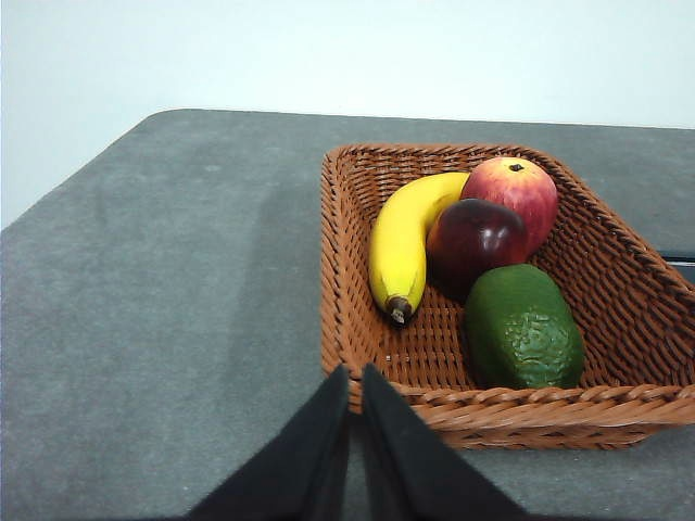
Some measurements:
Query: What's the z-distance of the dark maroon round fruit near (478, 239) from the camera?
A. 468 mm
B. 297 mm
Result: B. 297 mm
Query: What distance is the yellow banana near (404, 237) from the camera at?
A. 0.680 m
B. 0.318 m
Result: B. 0.318 m
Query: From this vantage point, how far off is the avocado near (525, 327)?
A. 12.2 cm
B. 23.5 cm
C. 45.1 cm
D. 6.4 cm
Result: B. 23.5 cm
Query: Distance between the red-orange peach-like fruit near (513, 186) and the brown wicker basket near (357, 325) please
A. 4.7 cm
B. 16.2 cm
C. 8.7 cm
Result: B. 16.2 cm
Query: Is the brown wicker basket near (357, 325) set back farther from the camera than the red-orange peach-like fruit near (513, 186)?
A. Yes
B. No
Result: B. No
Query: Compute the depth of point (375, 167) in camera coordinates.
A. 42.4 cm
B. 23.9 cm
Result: A. 42.4 cm
